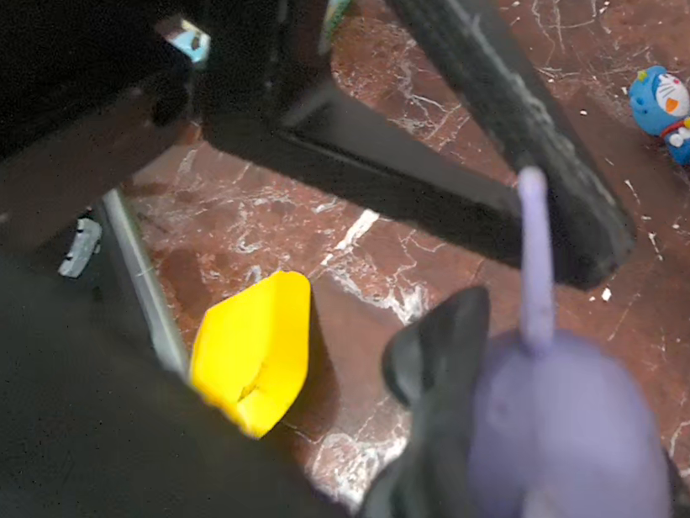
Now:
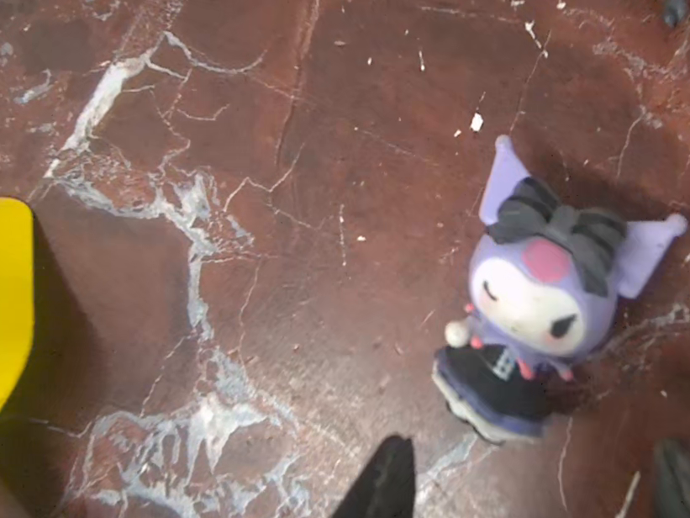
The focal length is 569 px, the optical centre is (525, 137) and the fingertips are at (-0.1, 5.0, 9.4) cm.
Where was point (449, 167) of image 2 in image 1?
[584, 321]
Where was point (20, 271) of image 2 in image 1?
[303, 324]
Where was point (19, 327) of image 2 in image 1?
[300, 361]
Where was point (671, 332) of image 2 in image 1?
out of view
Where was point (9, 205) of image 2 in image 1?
[298, 277]
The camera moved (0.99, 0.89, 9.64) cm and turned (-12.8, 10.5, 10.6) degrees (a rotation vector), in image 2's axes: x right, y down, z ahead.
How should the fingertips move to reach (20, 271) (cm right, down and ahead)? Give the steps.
Match in image 1: (303, 324)
Lens distortion: small
Without the rotation = (303, 324) rotated by (12.8, -10.5, -10.6) degrees = (219, 249)
Parallax in x = 219 - 20 = 199 px
Pixels from centre = 219 - 525 = -306 px
Depth = (focal length × move right - pixels from centre × move ahead) / parallax = (569 × 0.99 - (-306) × 9.64) / 199 = (563.31 - (-2949.84)) / 199 = 3513.15 / 199 = 17.7 cm
Right of the camera ≈ -15.7 cm
Down from the camera ≈ 3.9 cm
From the fingertips = (right, down, depth) - fingertips = (-15.7, 3.9, 17.7) - (-0.1, 5.0, 9.4) = (-15.6, -1.1, 8.3) cm
Between the fingers? no
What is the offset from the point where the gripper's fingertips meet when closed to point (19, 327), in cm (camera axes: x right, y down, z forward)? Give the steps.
Match in image 1: (300, 361)
Lens distortion: small
Without the rotation = (300, 361) rotated by (12.8, -10.5, -10.6) degrees = (226, 284)
Parallax in x = 226 - 19 = 207 px
Pixels from centre = 226 - 525 = -299 px
Depth = (focal length × move right - pixels from centre × move ahead) / parallax = (569 × 0.99 - (-299) × 9.64) / 207 = (563.31 - (-2882.36)) / 207 = 3445.67 / 207 = 16.6 cm
Right of the camera ≈ -14.8 cm
Down from the camera ≈ 5.2 cm
From the fingertips = (right, down, depth) - fingertips = (-14.8, 5.2, 16.6) - (-0.1, 5.0, 9.4) = (-14.7, 0.2, 7.2) cm
Between the fingers? no
